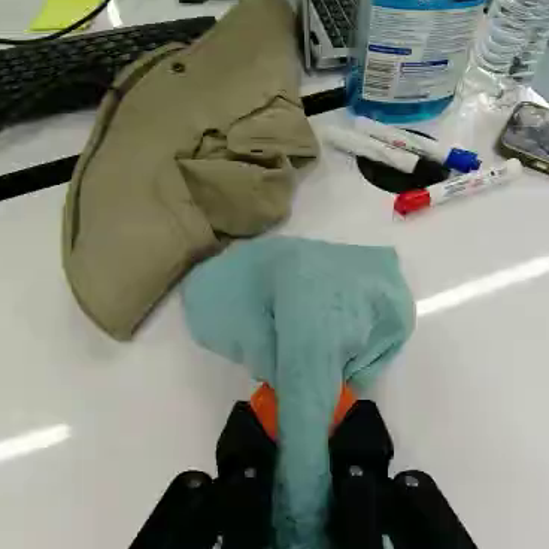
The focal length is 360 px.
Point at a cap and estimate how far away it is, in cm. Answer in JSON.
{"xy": [190, 152], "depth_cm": 29.7}
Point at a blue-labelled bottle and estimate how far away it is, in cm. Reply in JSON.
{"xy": [418, 48], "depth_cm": 30.1}
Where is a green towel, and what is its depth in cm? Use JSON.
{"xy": [317, 309], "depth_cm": 13.6}
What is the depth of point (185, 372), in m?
0.251
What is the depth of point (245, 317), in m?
0.157
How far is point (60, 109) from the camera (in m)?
0.363
